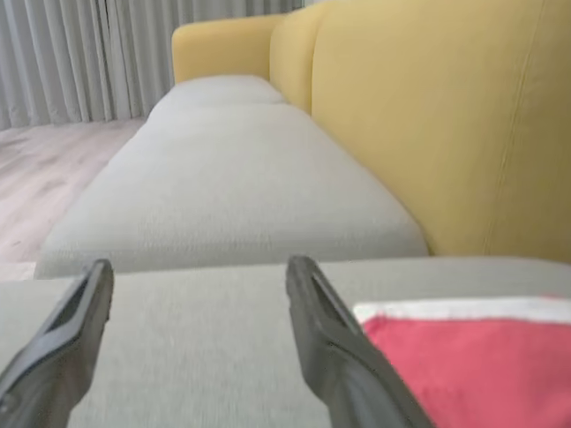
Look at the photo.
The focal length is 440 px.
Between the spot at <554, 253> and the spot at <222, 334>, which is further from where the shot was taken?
the spot at <554, 253>
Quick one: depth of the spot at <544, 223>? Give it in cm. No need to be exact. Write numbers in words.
fifty-seven centimetres
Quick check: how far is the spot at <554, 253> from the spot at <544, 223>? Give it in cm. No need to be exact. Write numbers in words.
four centimetres
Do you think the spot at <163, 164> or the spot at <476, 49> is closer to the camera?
the spot at <476, 49>
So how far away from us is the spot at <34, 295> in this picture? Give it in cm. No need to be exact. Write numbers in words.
thirty-seven centimetres
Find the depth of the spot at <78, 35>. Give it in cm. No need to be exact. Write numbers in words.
three hundred twenty-four centimetres
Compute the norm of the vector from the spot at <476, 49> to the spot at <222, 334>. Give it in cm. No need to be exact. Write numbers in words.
forty-seven centimetres
